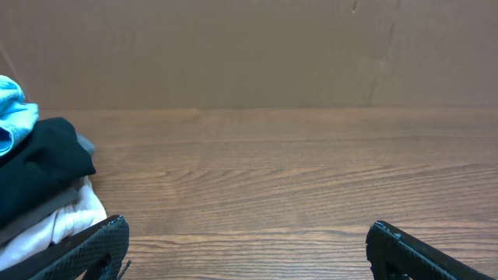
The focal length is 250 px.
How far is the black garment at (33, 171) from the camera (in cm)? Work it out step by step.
Physical size ≈ 5.7 cm
Edges: (18, 145), (49, 198)
Size in the image = sqrt((49 - 18)^2 + (198 - 145)^2) = 61 px
Distance from the camera = focal length * physical size / size in the image = 250 * 5.7 / 61 = 23.4 cm
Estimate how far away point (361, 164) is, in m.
0.424
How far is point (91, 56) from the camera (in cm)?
52.8
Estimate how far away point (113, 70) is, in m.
0.547
